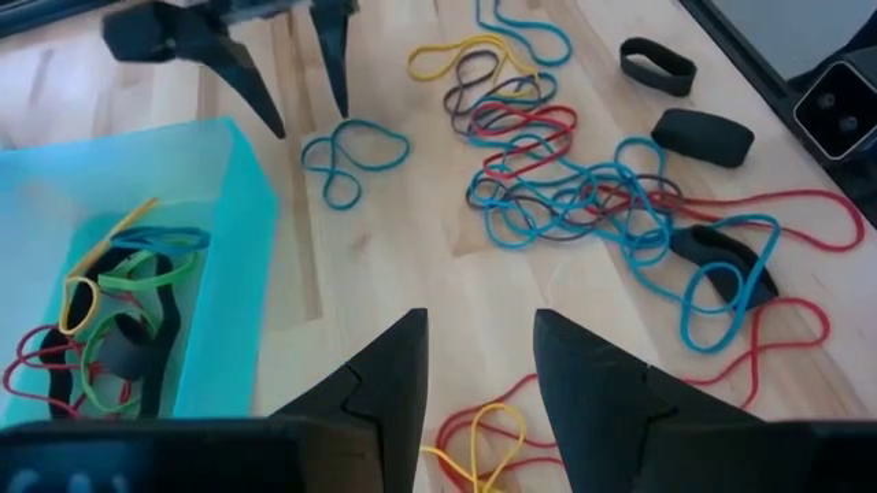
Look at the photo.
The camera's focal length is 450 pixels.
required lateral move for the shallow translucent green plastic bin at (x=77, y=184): left
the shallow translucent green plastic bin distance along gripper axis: 212 mm
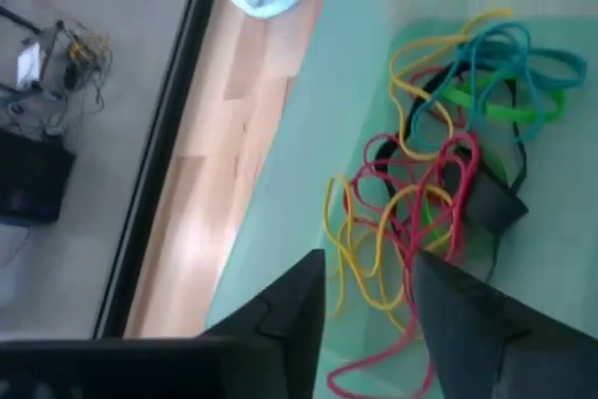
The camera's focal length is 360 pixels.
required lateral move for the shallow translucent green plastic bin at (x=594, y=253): right
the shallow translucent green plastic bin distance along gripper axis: 57 mm
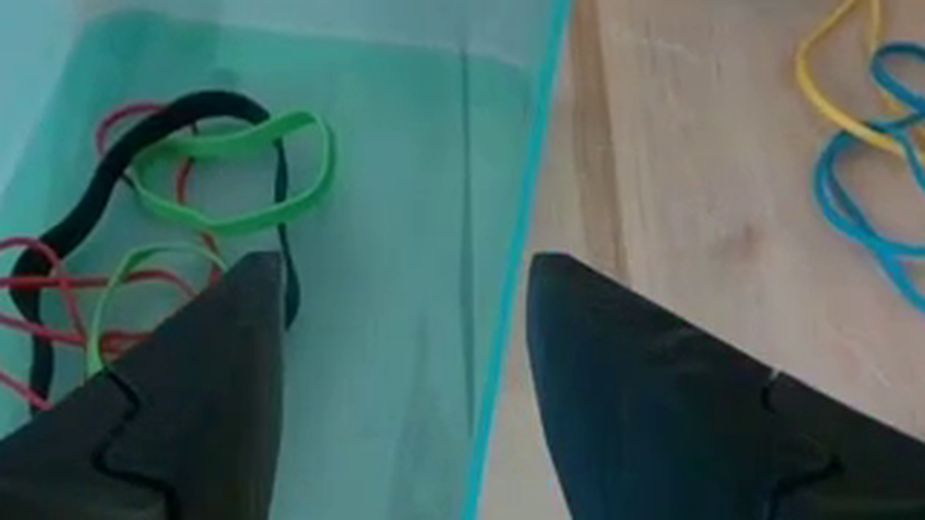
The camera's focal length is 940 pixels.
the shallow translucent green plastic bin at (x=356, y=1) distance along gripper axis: 208 mm
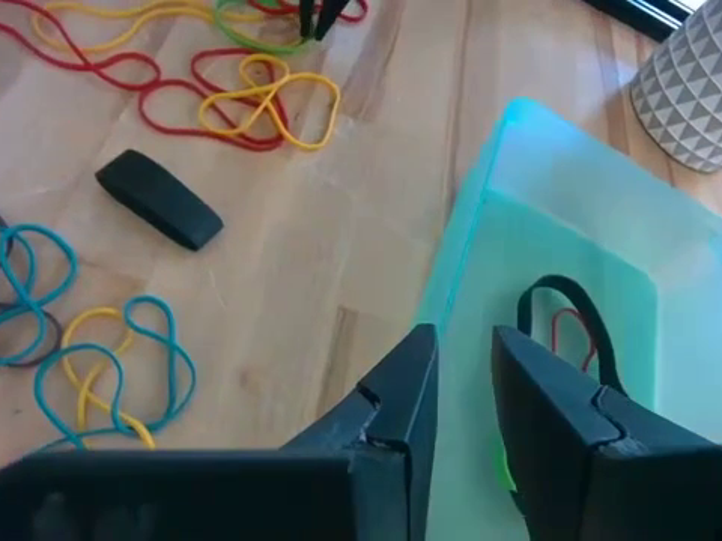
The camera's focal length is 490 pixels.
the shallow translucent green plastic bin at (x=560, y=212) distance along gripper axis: 241 mm
